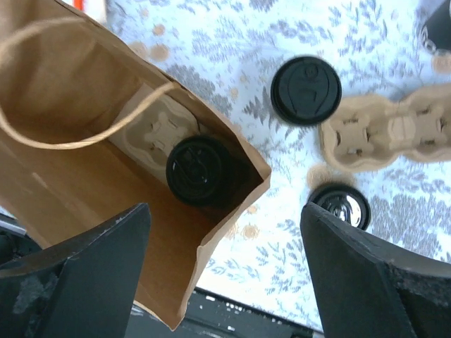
Would a sideways shift to the camera's right take the gripper toward or away from the black lid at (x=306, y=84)?
Answer: Toward
If this photo were rotated a quarter turn clockwise, which part would the black lid end up in, top or bottom?
Answer: Bottom
